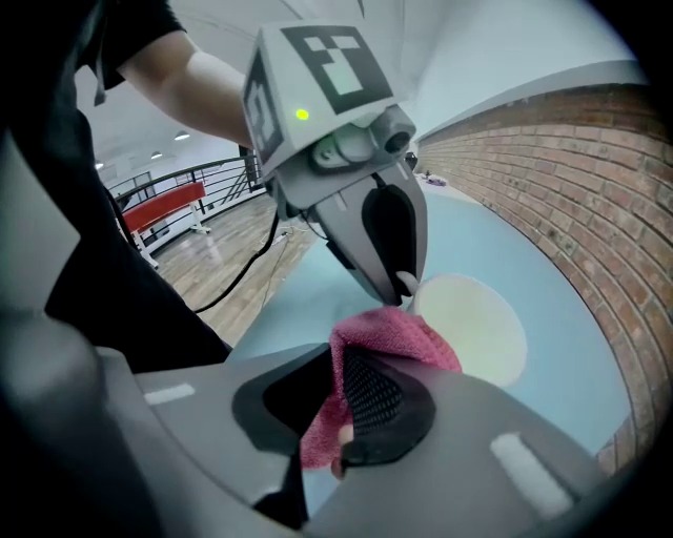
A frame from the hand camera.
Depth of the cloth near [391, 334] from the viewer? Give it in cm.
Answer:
8.5
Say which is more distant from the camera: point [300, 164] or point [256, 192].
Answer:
point [256, 192]
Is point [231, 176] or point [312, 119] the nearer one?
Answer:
point [312, 119]
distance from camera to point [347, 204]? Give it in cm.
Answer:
9.3
